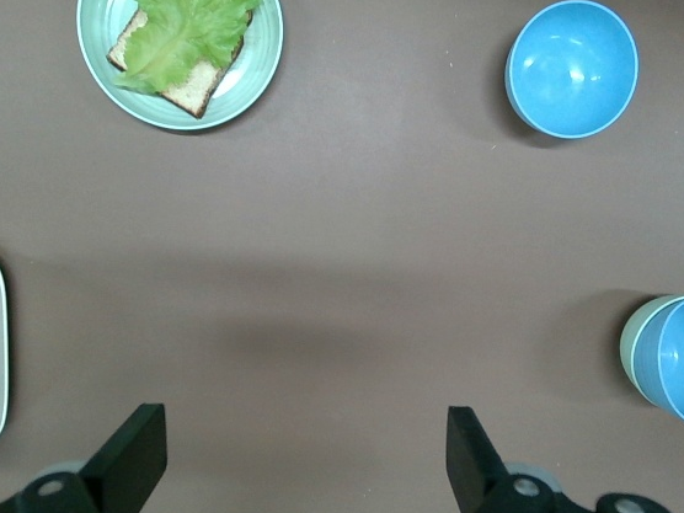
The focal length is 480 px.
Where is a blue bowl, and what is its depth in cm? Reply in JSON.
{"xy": [571, 74], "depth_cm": 51.9}
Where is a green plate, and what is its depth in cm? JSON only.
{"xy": [106, 4], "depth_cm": 47.2}
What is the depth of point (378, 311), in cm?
54.5
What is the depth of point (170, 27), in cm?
45.6
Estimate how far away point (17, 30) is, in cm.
48.3
